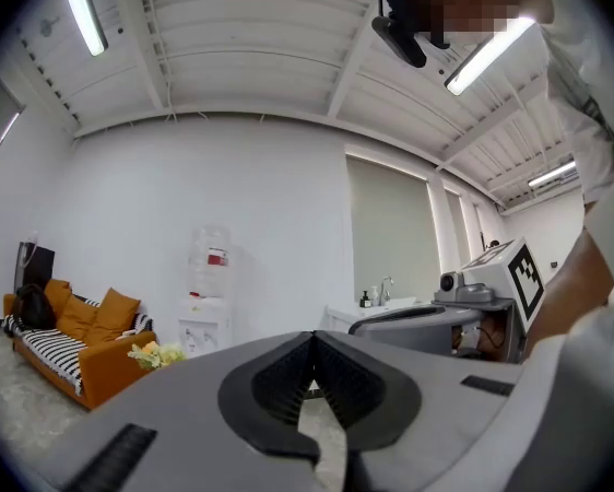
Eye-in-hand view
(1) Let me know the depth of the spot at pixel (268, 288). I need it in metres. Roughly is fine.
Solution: 1.29 m.
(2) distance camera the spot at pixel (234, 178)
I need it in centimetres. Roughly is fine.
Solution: 144 cm.
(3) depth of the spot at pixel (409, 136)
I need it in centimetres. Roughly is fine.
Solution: 189 cm.
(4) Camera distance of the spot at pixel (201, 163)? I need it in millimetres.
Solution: 1410 mm.
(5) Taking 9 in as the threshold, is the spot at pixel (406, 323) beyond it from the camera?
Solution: No.
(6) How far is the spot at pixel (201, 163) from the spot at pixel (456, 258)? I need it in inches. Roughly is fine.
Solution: 130 in.
